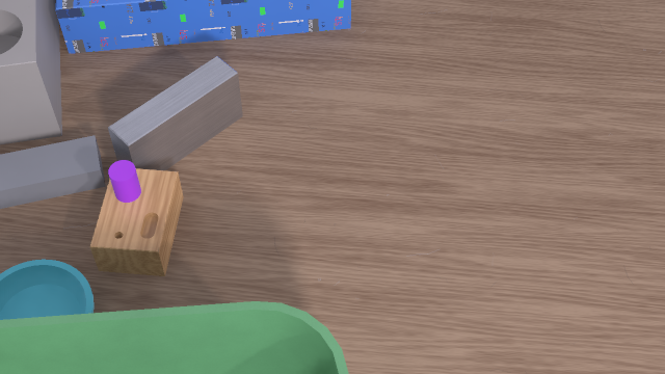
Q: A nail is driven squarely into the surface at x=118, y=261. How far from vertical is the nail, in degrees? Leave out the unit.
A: 90
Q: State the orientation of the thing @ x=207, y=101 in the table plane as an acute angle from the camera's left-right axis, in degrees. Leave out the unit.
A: 44
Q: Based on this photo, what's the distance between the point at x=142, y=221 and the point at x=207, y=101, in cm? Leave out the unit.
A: 10
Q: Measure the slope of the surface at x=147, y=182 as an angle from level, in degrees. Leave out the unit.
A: 1
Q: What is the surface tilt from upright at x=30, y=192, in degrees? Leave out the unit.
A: 0
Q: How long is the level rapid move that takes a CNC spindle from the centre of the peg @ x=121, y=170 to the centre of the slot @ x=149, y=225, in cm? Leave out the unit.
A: 3
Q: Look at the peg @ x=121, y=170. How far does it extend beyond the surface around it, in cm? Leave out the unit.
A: 2
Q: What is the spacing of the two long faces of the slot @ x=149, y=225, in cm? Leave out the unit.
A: 1
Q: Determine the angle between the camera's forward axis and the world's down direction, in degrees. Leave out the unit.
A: 36
